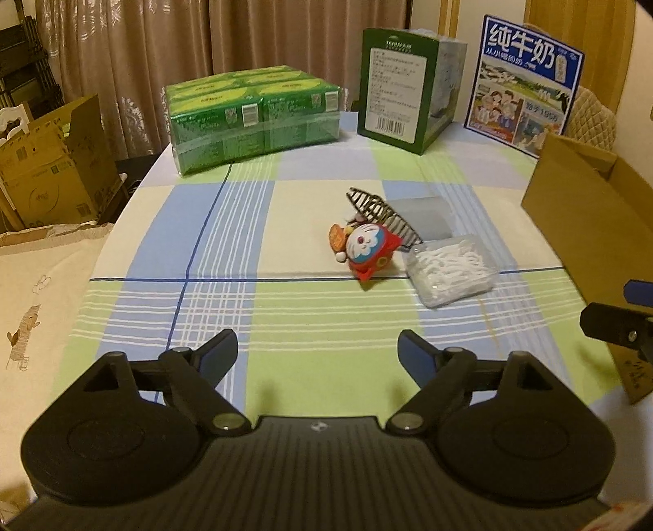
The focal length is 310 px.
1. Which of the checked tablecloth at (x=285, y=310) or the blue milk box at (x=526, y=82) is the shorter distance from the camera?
The checked tablecloth
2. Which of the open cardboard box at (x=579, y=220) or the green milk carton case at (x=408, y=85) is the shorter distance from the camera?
The open cardboard box
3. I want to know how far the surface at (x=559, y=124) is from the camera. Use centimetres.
43.2 centimetres
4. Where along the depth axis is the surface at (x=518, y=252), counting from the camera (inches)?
12.3 inches
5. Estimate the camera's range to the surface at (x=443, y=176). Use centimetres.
42.3 centimetres
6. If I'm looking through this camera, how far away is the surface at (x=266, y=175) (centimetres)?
40.3 centimetres
